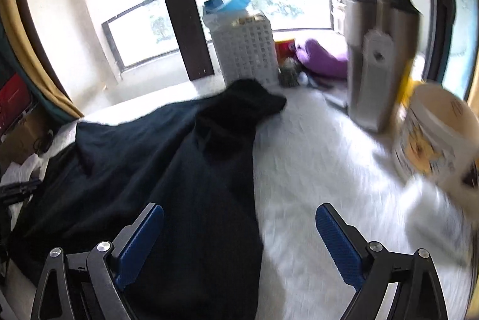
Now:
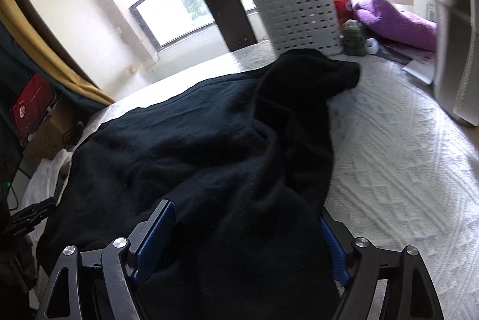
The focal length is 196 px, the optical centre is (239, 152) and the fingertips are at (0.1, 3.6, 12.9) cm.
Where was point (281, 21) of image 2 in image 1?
[232, 60]
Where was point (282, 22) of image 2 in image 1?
[233, 61]
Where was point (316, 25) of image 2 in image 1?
[259, 64]
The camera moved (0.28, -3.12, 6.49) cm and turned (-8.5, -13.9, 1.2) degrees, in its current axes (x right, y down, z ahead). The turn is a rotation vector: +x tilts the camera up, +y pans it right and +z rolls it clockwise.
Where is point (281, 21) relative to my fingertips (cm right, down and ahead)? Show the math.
Same point in image 1: (232, 60)
Lens distortion: too large to triangulate
Estimated depth ≈ 18.8 cm
Right of the camera ≈ 4.9 cm
Down from the camera ≈ -15.2 cm
Offset = (right, down, depth) − fingertips = (4.9, -15.2, 18.8) − (0.1, 3.6, 12.9) = (4.8, -18.8, 5.9) cm
If I closed now, would that point be between the fingertips? no
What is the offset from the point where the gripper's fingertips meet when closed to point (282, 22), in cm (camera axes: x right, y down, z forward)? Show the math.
Same point in image 1: (233, 61)
Lens distortion: too large to triangulate
Estimated depth ≈ 18.9 cm
Right of the camera ≈ 5.0 cm
Down from the camera ≈ -15.2 cm
Offset = (right, down, depth) − fingertips = (5.0, -15.2, 18.9) − (0.1, 3.6, 12.9) = (4.9, -18.8, 6.0) cm
If I closed now, would that point be between the fingertips? no
